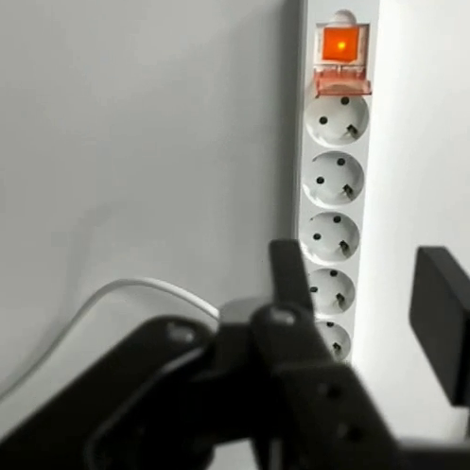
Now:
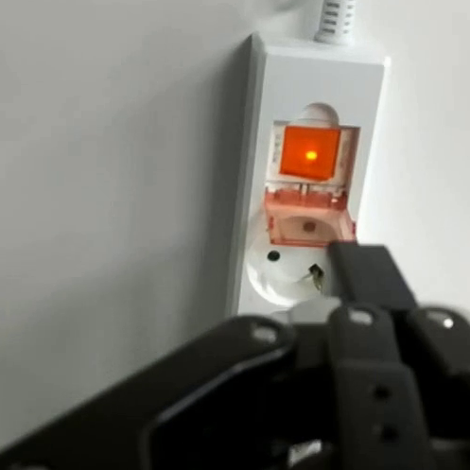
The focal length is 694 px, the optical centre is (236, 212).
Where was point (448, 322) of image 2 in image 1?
on the gripper
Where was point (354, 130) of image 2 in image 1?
[366, 26]
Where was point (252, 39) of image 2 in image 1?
out of view
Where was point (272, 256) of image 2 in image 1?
[322, 121]
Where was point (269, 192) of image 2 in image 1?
[316, 72]
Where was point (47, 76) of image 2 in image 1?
[174, 15]
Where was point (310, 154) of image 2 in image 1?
[341, 45]
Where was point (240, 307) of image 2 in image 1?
[304, 154]
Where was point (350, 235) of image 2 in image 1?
[368, 94]
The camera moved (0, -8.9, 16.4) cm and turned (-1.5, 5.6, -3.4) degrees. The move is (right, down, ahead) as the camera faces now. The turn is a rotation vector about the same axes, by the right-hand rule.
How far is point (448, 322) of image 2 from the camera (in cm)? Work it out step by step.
Same point in image 1: it moves with the camera, so can't triangulate
Depth ≈ 12.7 cm
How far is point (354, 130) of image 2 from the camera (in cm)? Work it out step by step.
Same point in image 1: (366, 26)
Lens distortion: small
Corrected for the turn = (366, 26) rotated by (1.5, -5.6, 3.4) degrees = (309, 15)
Shift in y = 15 − 130 = -115 px
Pixels from centre = 15 − 212 = -197 px
Depth = (focal length × move down − pixels from centre × move ahead) ÷ shift = (694 × (-8.9) − (-197) × 16.4) ÷ (-115) = (-6176.6 − (-3230.8)) ÷ (-115) = -2945.8 ÷ (-115) = 25.6 cm
